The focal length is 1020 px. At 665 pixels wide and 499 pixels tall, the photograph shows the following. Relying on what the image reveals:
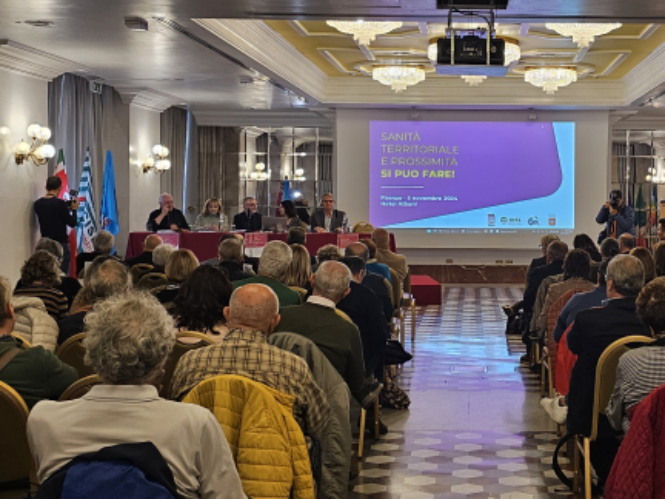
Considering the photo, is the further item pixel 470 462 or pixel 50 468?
pixel 470 462

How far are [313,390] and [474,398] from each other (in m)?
4.33

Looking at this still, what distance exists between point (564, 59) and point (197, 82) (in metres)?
5.26

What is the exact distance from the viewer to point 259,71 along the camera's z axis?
13.3 meters

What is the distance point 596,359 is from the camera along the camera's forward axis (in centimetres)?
458

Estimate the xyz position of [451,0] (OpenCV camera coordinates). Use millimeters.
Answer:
(954, -1990, 8103)

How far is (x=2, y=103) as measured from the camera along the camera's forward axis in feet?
39.9

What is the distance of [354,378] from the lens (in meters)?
4.96

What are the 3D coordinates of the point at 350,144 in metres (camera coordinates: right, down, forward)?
(0.33, -1.88, 18.38)

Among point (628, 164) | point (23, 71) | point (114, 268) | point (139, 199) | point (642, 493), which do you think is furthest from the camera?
point (628, 164)

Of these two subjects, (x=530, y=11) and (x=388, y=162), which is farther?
(x=388, y=162)

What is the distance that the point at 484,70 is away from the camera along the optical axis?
939 centimetres

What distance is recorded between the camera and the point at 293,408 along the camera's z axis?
142 inches

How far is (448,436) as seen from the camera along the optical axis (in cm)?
658

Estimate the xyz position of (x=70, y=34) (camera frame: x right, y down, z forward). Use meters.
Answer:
(-2.62, -2.18, 10.82)

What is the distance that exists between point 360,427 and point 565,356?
3.94 feet

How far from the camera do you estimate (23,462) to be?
375 centimetres

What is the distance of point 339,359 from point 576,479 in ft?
4.64

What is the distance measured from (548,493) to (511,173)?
13.5m

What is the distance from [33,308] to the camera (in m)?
5.27

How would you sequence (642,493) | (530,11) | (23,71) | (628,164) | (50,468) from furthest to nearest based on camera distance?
(628,164)
(23,71)
(530,11)
(642,493)
(50,468)

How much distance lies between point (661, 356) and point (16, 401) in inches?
88.6

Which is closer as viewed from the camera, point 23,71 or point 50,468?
point 50,468
